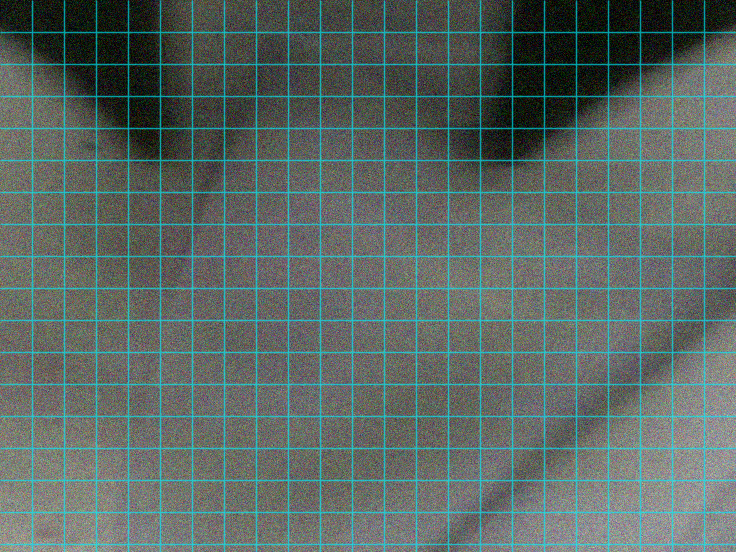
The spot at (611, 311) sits 14.7 cm from the camera.
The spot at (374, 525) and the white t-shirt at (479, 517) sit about 1.3 cm from each other.
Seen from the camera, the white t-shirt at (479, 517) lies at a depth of 13.8 cm.
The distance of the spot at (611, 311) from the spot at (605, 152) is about 2.3 cm.
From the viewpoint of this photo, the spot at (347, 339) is 14.2 cm away.
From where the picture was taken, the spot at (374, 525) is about 13.6 cm away.
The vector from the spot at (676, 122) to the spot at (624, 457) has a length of 4.9 cm.
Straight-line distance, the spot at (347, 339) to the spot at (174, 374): 2.3 cm.
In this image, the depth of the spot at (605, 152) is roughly 15.3 cm.
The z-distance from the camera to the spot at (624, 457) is 14.2 cm.
